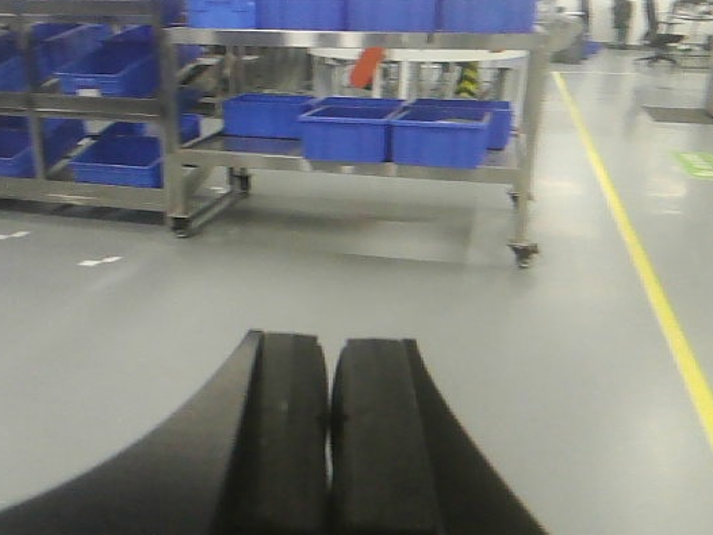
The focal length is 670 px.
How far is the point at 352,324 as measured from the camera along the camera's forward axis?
6.958 feet

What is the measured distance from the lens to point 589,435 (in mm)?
1665

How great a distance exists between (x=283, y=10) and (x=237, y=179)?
3.225 ft

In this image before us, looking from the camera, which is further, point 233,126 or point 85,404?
point 233,126

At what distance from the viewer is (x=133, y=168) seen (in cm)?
272.1

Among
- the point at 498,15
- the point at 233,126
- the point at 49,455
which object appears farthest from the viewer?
the point at 233,126

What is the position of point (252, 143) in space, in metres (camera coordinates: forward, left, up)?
(2.732, 0.433, 0.515)

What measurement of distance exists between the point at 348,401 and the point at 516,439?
1.637m

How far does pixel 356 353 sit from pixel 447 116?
278.3 centimetres

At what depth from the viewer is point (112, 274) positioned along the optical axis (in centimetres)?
241.4

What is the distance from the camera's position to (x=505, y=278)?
8.077 ft

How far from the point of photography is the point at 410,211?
122.52 inches

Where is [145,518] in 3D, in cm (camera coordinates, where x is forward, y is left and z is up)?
(6.3, 2.0, -2.3)

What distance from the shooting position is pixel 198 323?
2.098 m

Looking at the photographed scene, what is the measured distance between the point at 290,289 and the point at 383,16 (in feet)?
3.400

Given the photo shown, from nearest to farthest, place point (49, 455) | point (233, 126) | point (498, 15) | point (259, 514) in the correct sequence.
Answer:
point (259, 514) < point (49, 455) < point (498, 15) < point (233, 126)

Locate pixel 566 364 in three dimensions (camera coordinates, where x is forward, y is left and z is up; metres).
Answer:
(1.957, -0.589, -0.270)

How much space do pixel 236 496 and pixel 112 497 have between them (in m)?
0.014

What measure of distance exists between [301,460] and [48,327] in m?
2.189

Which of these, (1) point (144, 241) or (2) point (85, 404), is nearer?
(2) point (85, 404)

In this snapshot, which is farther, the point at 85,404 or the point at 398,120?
the point at 398,120

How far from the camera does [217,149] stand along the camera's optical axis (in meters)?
2.651

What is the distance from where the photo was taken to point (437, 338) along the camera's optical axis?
206.7 centimetres
